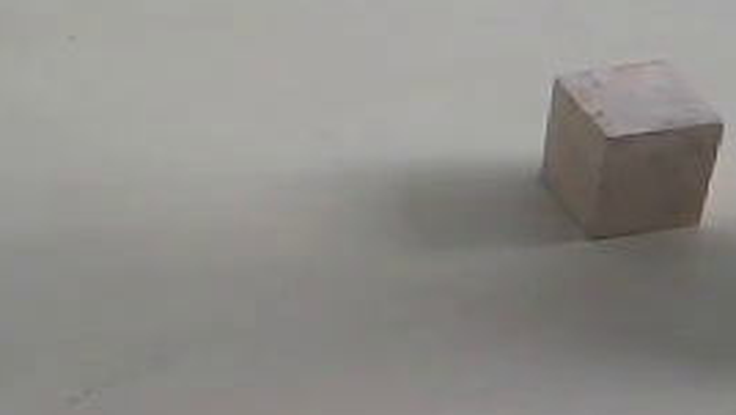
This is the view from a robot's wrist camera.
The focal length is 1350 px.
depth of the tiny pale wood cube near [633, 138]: 16 in
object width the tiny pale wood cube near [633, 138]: 2 in
